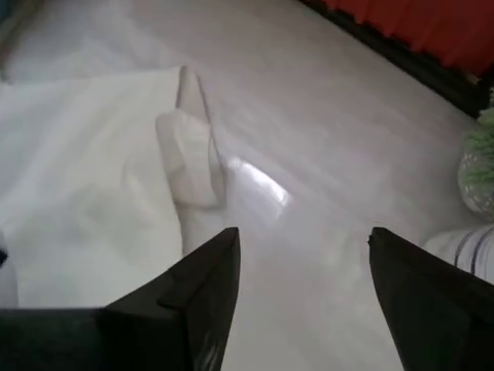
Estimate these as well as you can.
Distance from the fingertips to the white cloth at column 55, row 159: 33 cm.
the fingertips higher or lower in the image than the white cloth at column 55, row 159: Lower.
